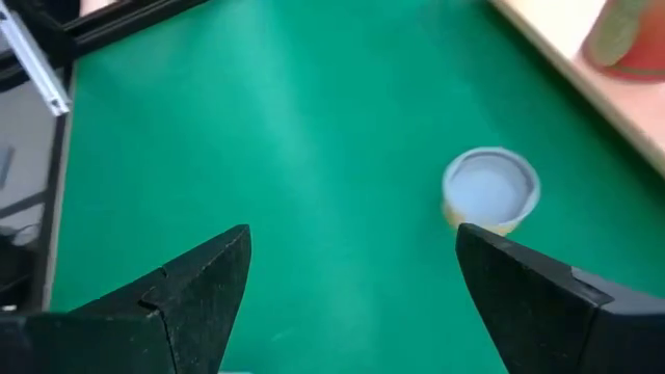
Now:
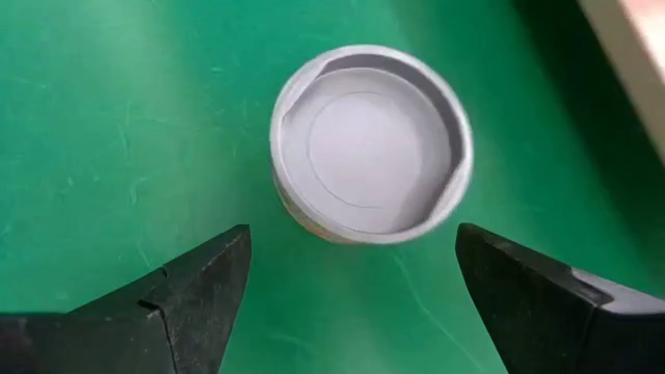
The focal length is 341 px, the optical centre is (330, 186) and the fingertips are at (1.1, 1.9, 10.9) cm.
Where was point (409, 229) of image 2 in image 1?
[510, 220]
